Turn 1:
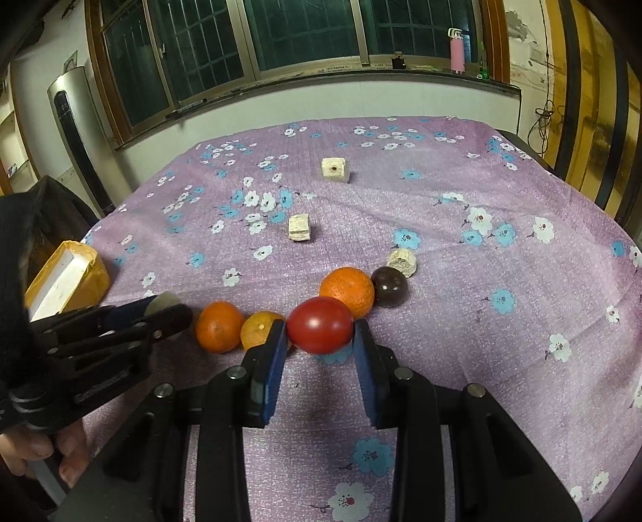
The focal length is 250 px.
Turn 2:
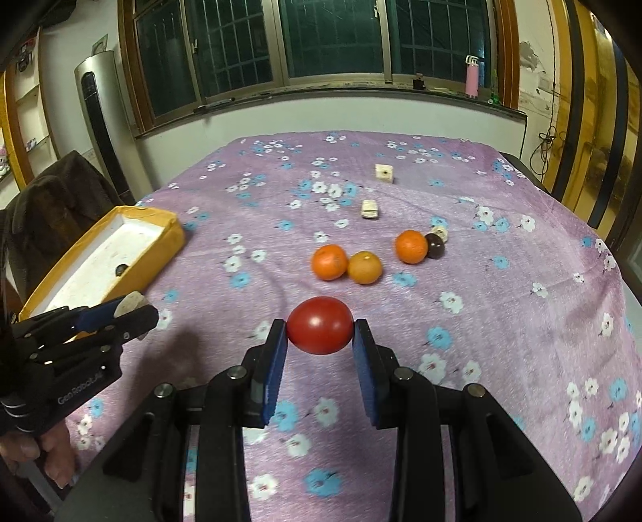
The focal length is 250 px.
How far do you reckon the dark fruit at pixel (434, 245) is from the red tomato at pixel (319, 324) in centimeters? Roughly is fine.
~18 centimeters

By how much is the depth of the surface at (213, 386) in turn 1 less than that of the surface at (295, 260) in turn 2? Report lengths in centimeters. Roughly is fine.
19 centimeters

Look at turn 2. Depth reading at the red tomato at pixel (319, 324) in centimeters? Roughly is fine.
~10 centimeters

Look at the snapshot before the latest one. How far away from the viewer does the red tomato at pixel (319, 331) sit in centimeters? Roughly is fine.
~10 centimeters

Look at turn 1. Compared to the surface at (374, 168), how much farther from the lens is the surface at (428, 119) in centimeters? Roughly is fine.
~12 centimeters

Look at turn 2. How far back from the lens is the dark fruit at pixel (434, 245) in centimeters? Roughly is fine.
~23 centimeters

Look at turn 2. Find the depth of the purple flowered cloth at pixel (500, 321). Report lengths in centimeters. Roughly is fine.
~17 centimeters

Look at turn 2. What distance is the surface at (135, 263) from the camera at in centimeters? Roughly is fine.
~23 centimeters

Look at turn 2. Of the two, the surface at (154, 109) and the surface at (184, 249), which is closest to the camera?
the surface at (184, 249)

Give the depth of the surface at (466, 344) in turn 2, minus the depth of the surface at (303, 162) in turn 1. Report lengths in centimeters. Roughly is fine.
-18 centimeters

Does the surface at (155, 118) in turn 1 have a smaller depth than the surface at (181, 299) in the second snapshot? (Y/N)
N

